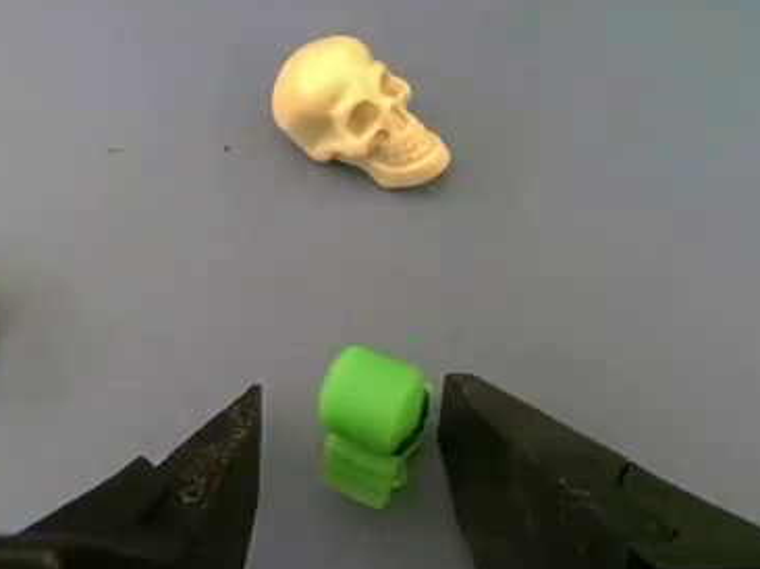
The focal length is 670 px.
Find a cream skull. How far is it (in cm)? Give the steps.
Position in the image: (345, 119)
Edges: (289, 57), (426, 181)
Span in pixels = √((426 − 289)² + (181 − 57)²) = 185 px
Physical span ≈ 3.3 cm
Depth = focal length × physical span ÷ span in pixels = 670 × 3.3 ÷ 185 = 12.0 cm
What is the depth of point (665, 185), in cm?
11.5
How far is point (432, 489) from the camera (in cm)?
10.3
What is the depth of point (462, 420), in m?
0.095
